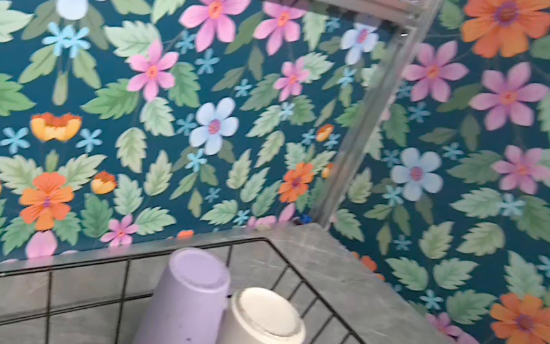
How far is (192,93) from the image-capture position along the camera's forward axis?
61.5 cm

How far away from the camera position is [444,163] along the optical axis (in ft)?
2.758

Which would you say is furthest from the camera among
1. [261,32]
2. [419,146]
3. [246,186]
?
[419,146]

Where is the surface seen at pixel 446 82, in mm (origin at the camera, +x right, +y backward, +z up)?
(275, -834, 140)

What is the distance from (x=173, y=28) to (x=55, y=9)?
15.3cm

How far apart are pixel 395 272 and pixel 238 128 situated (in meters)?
0.421

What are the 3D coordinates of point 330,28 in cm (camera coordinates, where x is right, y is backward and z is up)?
(7.8, -74.0, 21.1)

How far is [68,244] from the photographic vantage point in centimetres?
58.2

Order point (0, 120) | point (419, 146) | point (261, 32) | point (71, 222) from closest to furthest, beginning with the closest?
point (0, 120)
point (71, 222)
point (261, 32)
point (419, 146)

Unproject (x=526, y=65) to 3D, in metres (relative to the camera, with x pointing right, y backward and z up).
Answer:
(0.358, -0.761, 0.146)

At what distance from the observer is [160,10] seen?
0.521 meters

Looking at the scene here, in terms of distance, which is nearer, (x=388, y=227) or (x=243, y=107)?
(x=243, y=107)

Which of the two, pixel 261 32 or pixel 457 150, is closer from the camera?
pixel 261 32

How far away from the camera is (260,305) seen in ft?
1.544

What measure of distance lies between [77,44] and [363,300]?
57.6cm

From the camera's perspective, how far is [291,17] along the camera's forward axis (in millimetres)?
674

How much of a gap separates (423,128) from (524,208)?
0.634 feet

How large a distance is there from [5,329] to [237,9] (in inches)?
18.69

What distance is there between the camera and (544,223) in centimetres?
75.2

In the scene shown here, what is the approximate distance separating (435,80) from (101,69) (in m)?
0.587

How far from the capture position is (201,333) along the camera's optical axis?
394 millimetres

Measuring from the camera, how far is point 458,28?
32.21 inches

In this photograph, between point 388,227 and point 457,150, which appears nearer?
point 457,150
